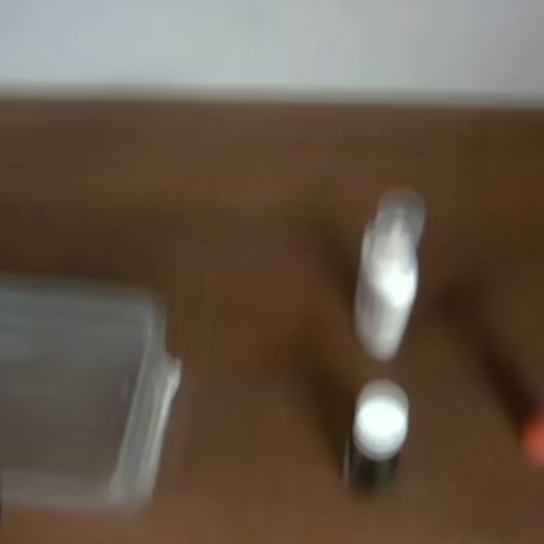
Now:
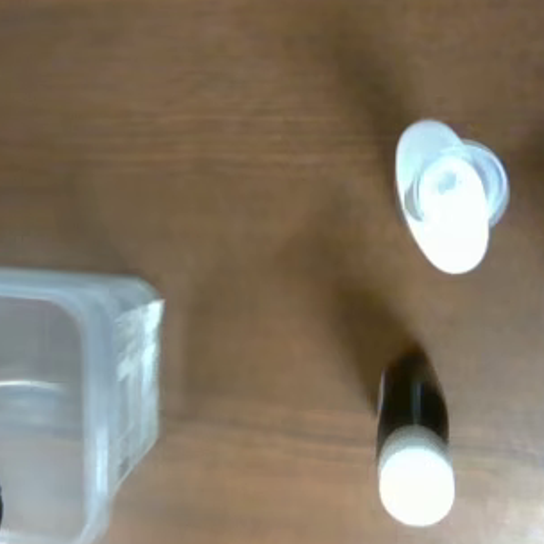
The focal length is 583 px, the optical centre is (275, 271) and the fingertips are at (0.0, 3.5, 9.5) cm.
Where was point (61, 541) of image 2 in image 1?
[89, 493]
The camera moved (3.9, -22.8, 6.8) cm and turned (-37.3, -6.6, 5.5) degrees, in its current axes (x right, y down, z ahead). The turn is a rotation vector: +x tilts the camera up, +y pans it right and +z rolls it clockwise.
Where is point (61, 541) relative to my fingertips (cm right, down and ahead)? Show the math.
Match in image 1: (89, 493)
Lens distortion: small
Without the rotation = (89, 493) rotated by (37.3, 6.6, -5.5) degrees = (170, 111)
Shift in y = 111 - 541 = -430 px
Pixels from centre = 111 - 271 = -160 px
Depth = (focal length * move down - pixels from centre * move ahead) / shift = (583 * (-22.8) - (-160) * 6.8) / (-430) = (-13292.4 - (-1088)) / (-430) = -12204.4 / (-430) = 28.4 cm
Right of the camera: about -10.5 cm
Down from the camera: about 13.3 cm
Offset = (right, down, depth) - fingertips = (-10.5, 13.3, 28.4) - (0.0, 3.5, 9.5) = (-10.5, 9.8, 18.9) cm
Between the fingers? no
